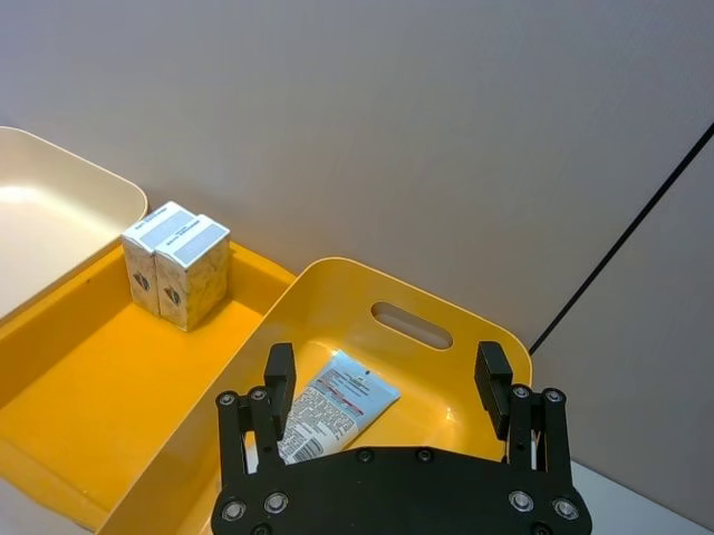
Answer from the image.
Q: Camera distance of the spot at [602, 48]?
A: Roughly 0.220 metres
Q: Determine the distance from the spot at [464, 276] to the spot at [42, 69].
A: Roughly 0.439 metres
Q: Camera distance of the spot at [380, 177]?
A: Roughly 0.326 metres
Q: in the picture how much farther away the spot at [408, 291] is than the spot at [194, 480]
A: Roughly 0.077 metres
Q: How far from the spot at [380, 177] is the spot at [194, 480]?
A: Roughly 0.253 metres
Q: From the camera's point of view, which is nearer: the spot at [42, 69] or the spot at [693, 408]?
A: The spot at [693, 408]
